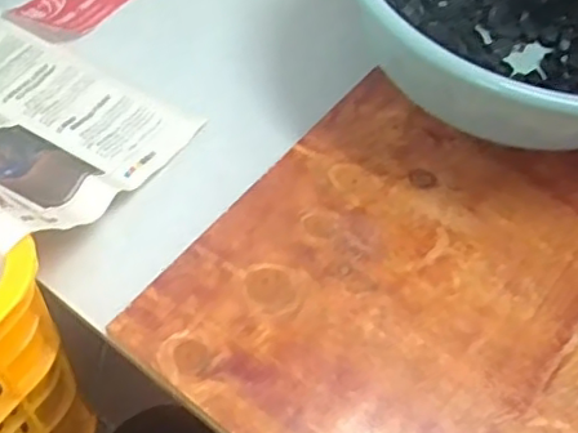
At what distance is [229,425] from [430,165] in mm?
233

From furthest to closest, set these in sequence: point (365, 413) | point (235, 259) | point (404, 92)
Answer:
point (404, 92)
point (235, 259)
point (365, 413)

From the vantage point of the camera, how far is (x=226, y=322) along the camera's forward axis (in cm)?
45.6

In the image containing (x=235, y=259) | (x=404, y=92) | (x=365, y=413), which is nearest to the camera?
(x=365, y=413)

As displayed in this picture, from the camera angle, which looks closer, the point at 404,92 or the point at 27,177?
the point at 27,177

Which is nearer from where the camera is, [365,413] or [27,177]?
[365,413]

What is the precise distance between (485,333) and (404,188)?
0.113 metres

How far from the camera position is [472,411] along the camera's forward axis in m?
0.443

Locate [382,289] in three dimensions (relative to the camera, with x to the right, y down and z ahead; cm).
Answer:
(5.8, 4.6, 47.8)

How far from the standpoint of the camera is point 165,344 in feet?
1.447

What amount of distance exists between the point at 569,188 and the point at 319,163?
17.3 cm

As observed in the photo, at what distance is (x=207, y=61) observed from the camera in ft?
1.985

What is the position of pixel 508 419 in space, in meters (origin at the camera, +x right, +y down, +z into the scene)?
(0.127, 0.118, 0.442)

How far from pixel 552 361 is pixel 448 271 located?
0.082 meters

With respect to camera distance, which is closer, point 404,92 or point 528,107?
point 528,107

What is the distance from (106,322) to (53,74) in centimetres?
22.0

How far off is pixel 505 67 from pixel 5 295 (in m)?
0.392

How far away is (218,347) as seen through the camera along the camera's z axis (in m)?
0.446

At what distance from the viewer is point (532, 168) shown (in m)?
0.542

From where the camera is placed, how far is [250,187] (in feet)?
1.696

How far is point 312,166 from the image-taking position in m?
0.527

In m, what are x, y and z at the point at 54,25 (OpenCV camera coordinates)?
(-0.192, -0.156, 0.605)

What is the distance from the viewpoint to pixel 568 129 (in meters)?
0.509
